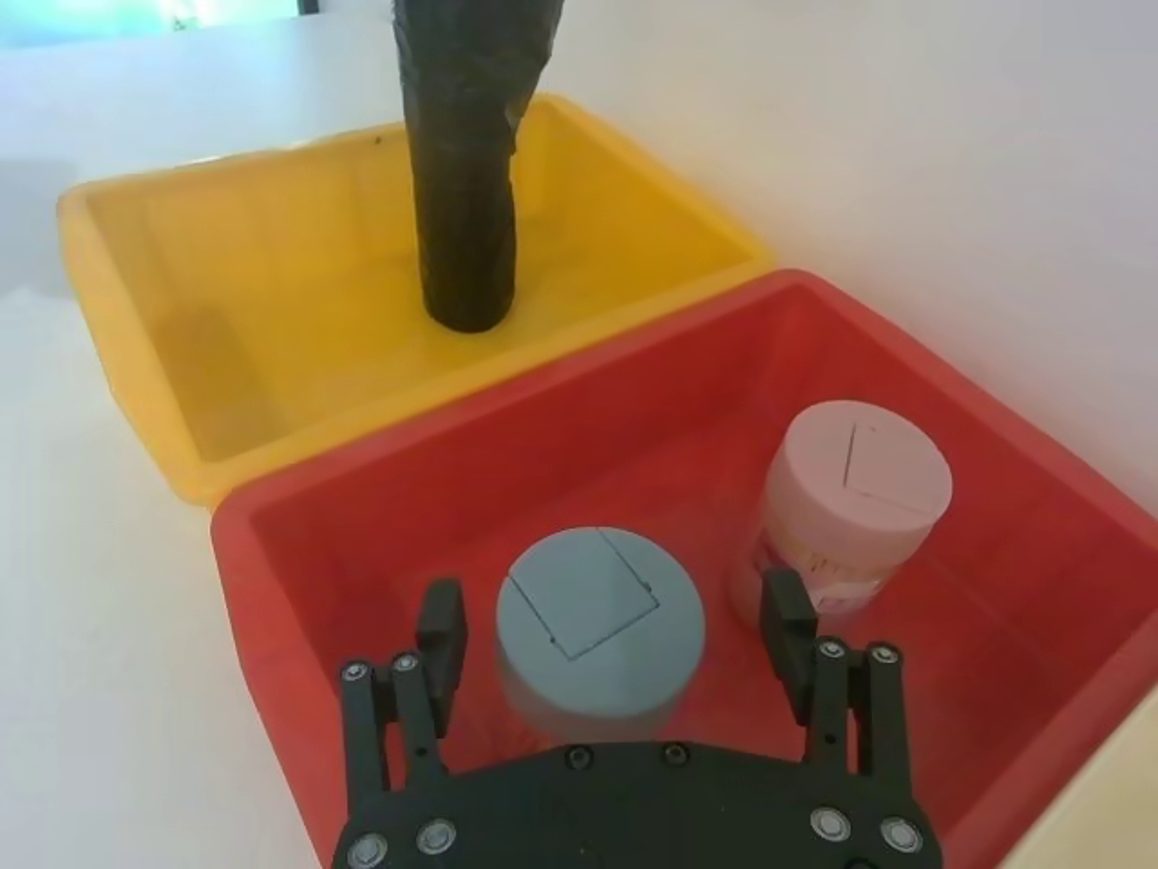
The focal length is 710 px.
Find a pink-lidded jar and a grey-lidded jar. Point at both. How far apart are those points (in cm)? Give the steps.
Pink-lidded jar: pixel (854, 498), depth ≈ 19.5 cm
Grey-lidded jar: pixel (597, 625), depth ≈ 16.2 cm
Difference across the image ≈ 7.6 cm
Depth difference = 19.5 - 16.2 = 3.3 cm
Distance = √(difference across the image² + depth difference²) = √(7.6² + 3.3²) = 8.3 cm
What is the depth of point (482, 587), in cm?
25.5
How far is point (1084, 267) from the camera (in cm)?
26.0
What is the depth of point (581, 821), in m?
0.103
